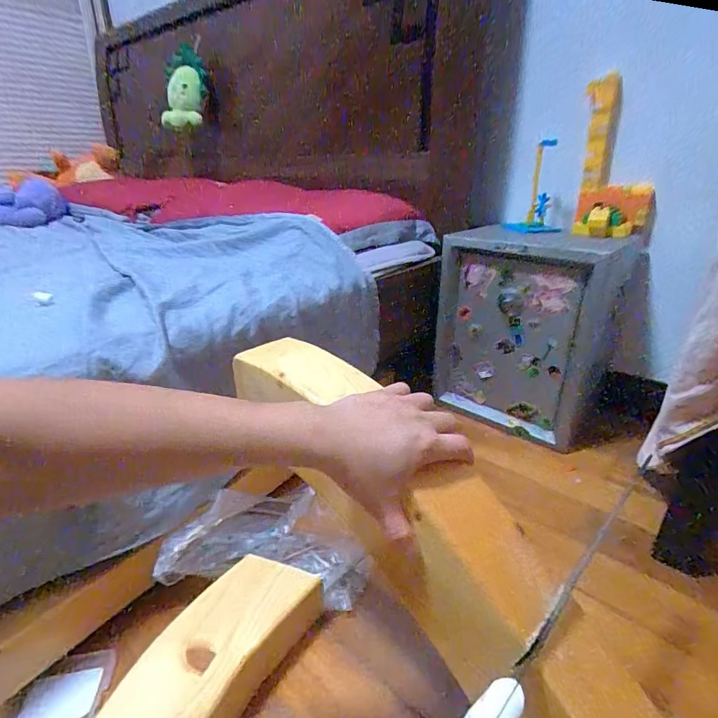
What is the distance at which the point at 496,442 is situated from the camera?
0.92m

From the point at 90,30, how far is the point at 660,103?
2085 millimetres

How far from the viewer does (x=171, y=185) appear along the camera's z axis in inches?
56.03

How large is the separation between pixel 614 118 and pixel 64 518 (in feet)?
3.60

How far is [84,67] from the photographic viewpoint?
1.68 meters

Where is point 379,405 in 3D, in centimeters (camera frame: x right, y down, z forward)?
(1.6, 3.7, 34.3)

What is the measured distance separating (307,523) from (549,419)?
540 mm

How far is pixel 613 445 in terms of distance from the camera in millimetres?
821

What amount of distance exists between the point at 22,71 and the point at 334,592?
7.632 feet

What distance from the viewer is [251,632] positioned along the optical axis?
47.9 cm

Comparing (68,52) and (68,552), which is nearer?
(68,552)

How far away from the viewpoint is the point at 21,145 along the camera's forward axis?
176.0cm

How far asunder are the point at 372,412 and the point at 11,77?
2.35 metres

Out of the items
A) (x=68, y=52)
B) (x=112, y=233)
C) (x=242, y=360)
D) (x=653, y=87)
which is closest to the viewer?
(x=242, y=360)

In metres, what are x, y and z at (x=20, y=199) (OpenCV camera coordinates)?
(-0.980, -0.461, 1.248)

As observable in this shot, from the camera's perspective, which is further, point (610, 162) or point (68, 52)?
point (68, 52)

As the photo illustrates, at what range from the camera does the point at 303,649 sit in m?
0.53

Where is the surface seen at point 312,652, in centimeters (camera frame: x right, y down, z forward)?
(-5.7, 35.7, 52.4)

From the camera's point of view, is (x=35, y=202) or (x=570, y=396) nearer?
(x=570, y=396)

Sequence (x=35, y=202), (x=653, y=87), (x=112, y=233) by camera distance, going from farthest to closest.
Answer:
(x=35, y=202), (x=112, y=233), (x=653, y=87)

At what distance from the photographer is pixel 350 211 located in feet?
3.65

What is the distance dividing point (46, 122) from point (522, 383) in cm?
213.0

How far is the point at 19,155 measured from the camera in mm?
1771
